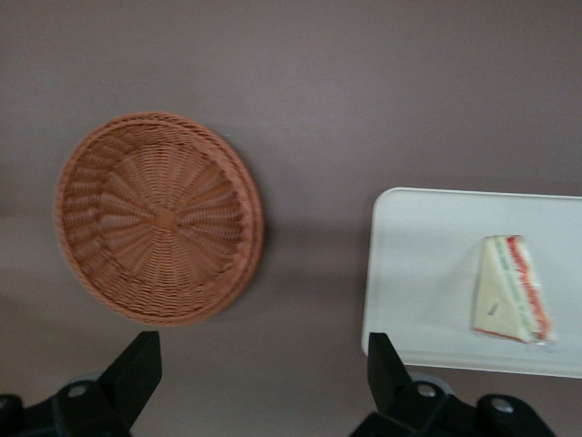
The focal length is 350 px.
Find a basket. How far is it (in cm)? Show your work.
Position in the image: (158, 211)
Opposite edges: (159, 112), (159, 324)
Apparent size = 324 − 112 = 212 px
Real size ≈ 29.0 cm
Depth = focal length × real size ÷ apparent size = 350 × 29.0 ÷ 212 = 47.9 cm
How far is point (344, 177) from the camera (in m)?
0.499
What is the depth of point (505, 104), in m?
0.467
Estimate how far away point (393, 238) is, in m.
0.506
